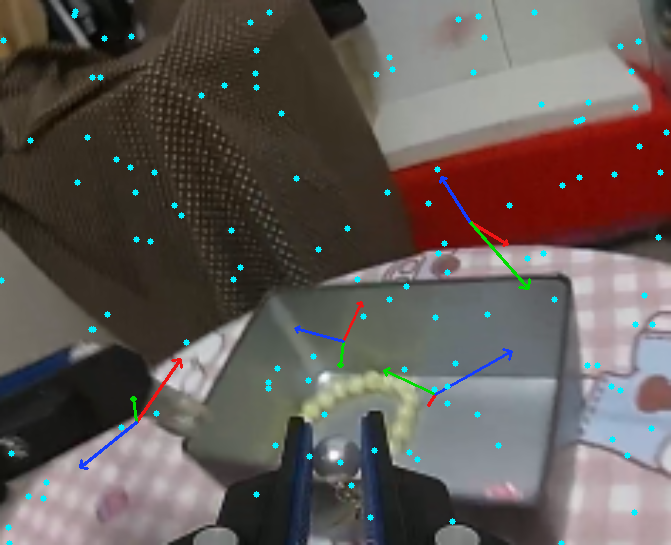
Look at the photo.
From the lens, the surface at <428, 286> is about 9.0 inches away.
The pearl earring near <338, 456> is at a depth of 4.7 inches.
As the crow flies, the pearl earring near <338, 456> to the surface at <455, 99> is 50.6 inches.
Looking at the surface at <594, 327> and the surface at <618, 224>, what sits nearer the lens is the surface at <594, 327>.
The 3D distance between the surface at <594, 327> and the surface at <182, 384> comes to 10.1 inches.
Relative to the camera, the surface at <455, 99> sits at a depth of 50.4 inches.
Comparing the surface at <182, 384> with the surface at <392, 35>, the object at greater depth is the surface at <392, 35>.
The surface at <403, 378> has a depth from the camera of 10.8 inches.
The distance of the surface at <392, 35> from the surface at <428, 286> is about 49.7 inches.
